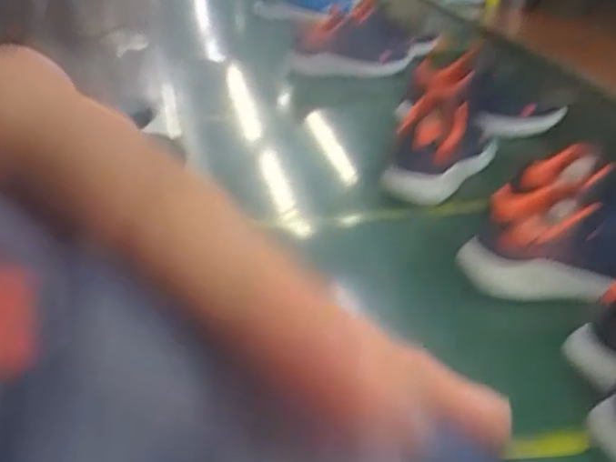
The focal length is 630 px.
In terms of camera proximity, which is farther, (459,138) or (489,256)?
(459,138)

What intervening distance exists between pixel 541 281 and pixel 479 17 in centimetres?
143.1

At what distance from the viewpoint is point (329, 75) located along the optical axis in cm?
137.1

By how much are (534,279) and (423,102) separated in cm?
30.4

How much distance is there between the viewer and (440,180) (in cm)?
79.2

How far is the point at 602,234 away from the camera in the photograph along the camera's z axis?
0.608 m

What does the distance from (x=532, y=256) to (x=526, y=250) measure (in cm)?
1.1

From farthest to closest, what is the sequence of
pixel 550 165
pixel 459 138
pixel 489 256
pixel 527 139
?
pixel 527 139 > pixel 459 138 > pixel 550 165 > pixel 489 256

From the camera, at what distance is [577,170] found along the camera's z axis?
69.7 centimetres

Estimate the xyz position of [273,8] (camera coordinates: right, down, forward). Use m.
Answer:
(-0.115, -0.739, 2.084)

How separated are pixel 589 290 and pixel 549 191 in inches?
4.20

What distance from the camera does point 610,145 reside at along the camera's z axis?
101.5 centimetres

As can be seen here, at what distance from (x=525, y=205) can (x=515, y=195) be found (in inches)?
0.60

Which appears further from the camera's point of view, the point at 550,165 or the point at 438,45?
the point at 438,45

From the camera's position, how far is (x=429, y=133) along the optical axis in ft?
2.536

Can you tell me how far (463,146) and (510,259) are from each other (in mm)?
234

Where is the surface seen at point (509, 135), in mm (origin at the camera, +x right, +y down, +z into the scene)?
(308, -147, 959)

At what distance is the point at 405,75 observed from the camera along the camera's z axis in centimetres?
131.9

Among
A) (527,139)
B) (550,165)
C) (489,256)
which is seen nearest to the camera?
(489,256)

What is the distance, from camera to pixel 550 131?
99.2 cm

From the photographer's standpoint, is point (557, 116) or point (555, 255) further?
point (557, 116)

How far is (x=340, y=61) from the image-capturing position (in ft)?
4.287

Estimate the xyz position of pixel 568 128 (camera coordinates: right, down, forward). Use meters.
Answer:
(0.414, -0.163, 0.997)
